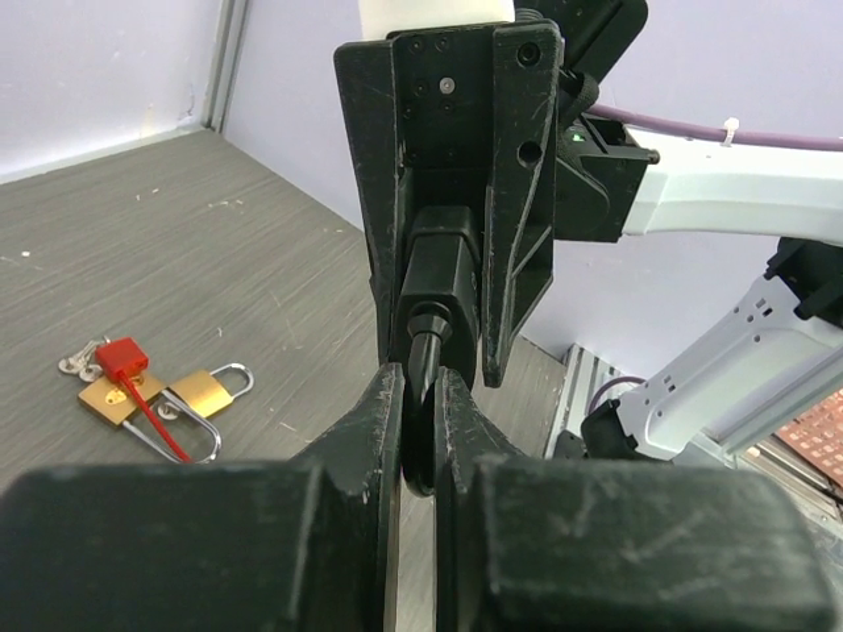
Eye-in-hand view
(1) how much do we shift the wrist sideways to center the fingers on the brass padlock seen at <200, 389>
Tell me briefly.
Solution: For the brass padlock seen at <200, 389>: 20.9 centimeters left.
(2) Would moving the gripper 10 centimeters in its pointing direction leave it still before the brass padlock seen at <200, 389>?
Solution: Yes.
